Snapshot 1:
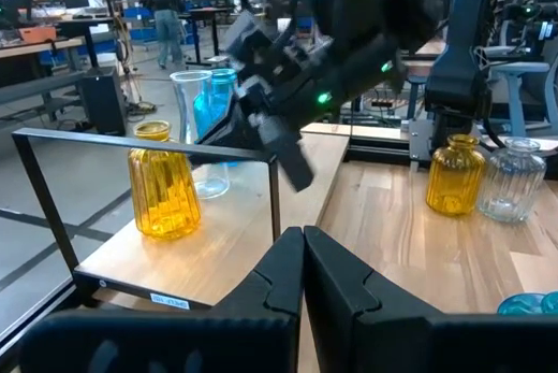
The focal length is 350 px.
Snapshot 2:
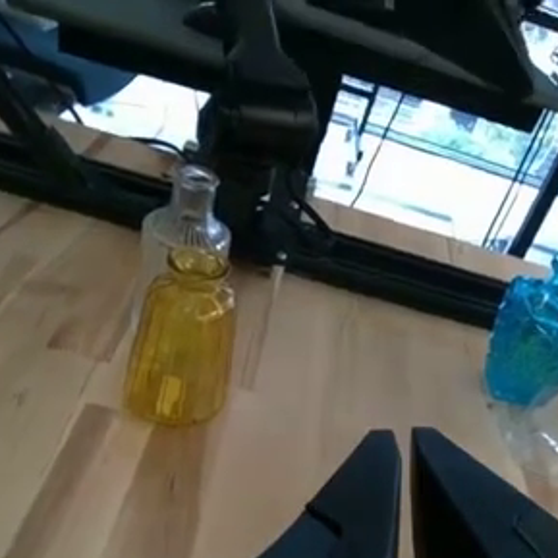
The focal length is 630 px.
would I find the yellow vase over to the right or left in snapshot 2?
left
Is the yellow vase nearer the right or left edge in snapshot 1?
right
